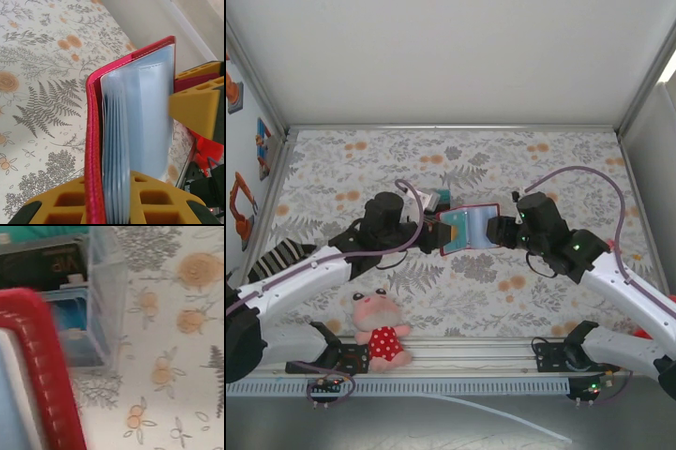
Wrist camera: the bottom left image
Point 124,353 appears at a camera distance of 12.9 inches.
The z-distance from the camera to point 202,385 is 11.7 inches.
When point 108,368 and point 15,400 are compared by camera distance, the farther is point 108,368.
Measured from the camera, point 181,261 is 13.2 inches away.
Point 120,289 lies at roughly 13.4 inches from the camera.
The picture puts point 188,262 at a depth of 13.1 inches.
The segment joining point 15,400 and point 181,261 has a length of 10.9 inches.
